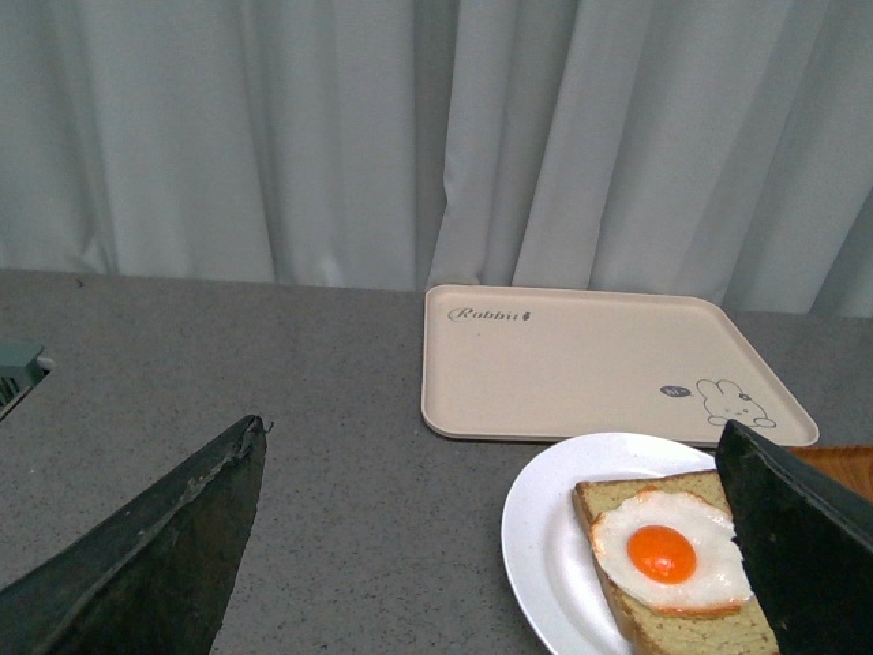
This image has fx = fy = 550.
With the gripper as reference, the plate at column 547, row 553 sits to the right.
Looking through the camera, the plate at column 547, row 553 is about 37.7 centimetres away.
Looking through the wrist camera, the vertical separation between the gripper's forward line and the plate at column 547, row 553 is 25.3 centimetres down.
